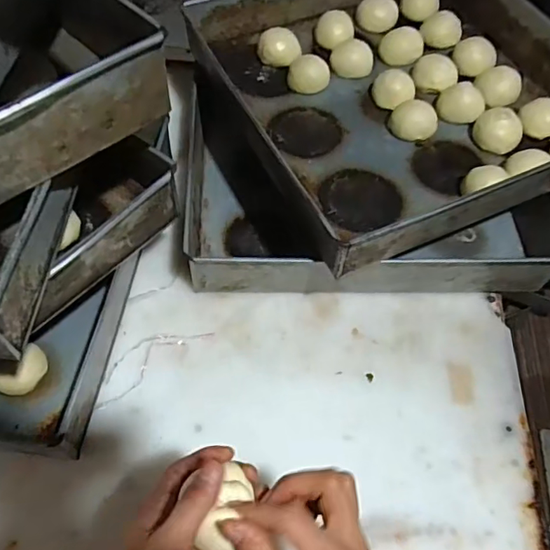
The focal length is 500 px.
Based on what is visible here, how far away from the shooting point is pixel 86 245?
0.431 meters

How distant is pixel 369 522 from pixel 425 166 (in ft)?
1.277

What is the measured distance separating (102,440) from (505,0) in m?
0.730

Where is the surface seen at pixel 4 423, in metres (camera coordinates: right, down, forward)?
(-0.260, 0.143, 0.469)

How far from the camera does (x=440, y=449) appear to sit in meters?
0.479

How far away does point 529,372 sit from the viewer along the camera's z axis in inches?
60.63

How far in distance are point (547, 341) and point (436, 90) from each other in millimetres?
1189

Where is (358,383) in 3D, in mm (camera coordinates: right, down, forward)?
(87, 115, 516)

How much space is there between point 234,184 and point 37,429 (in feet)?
1.192

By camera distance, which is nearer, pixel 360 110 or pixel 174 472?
pixel 174 472

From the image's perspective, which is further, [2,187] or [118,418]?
[118,418]

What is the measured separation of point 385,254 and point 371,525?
25.8 centimetres

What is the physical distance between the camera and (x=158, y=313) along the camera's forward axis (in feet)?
1.803

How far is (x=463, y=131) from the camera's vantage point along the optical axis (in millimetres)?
621

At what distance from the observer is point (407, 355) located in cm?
53.3

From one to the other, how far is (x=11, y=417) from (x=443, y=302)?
47.0 cm

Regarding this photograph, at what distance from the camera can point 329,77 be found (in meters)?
0.659

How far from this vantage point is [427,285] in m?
0.563

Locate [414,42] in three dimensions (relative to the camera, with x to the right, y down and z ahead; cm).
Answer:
(18.1, -30.0, 68.3)

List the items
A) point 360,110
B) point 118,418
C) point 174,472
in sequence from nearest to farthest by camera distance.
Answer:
point 174,472 < point 118,418 < point 360,110

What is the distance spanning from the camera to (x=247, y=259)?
0.523 metres

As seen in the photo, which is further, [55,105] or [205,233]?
[205,233]

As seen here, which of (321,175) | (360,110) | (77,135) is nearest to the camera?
(77,135)
